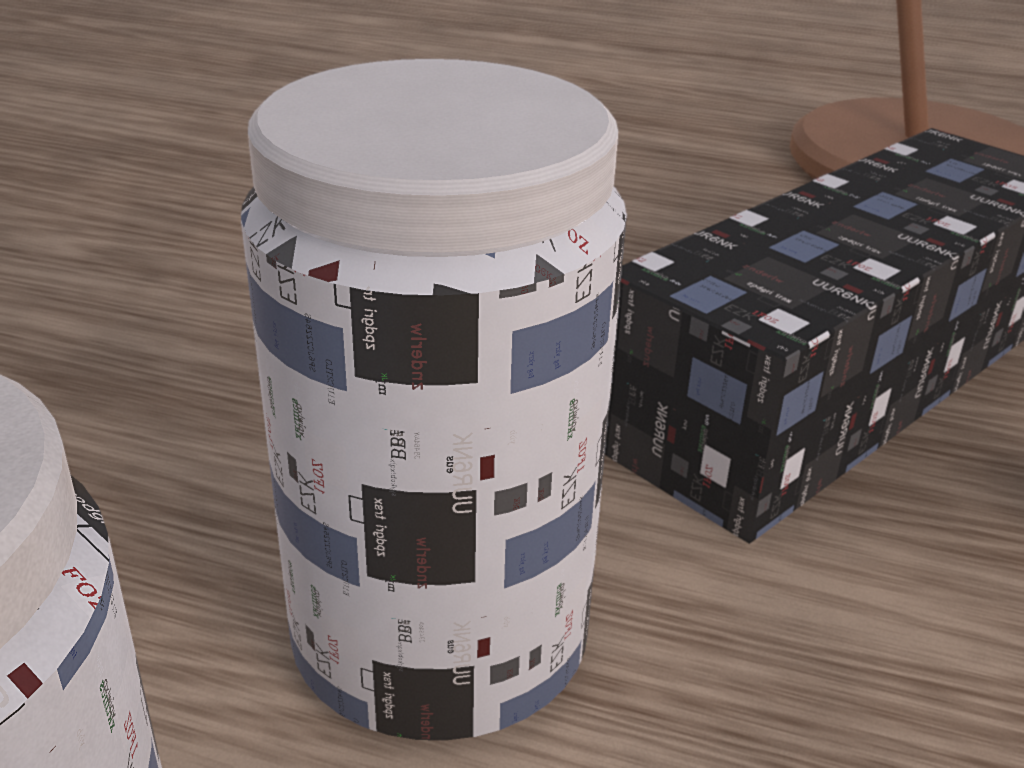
[request] Range to the jar near 435,380? (Unit: cm) Round it.
[reply] It's 21 centimeters away.
[request] How far does the camera sit from the spot at pixel 282,655? (Unit: cm) Round it.
[reply] The depth is 29 centimeters.
[request] Calculate the distance from the box near 816,326 to the spot at pixel 713,248. (Unit: cm) Round it.
[reply] Estimated: 5 centimeters.
